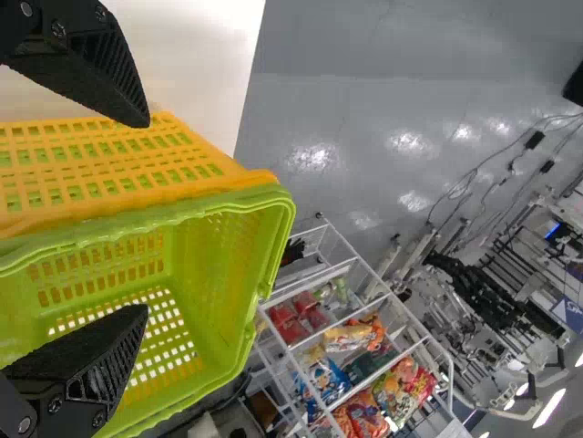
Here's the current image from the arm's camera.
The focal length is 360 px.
is the surface at (x=132, y=149) more distant from the lens than the surface at (x=496, y=197) Nope
is the surface at (x=377, y=30) more distant from the lens than the surface at (x=452, y=18) Nope
is the surface at (x=330, y=169) more distant from the lens than the surface at (x=329, y=351) Yep
How far does the surface at (x=318, y=159) lie from the point of view of this shot? A rough figure will do. Approximately 6 feet
What is the direct line distance between the surface at (x=452, y=18) and the surface at (x=318, y=159)? A rough figure will do. Approximately 3 feet
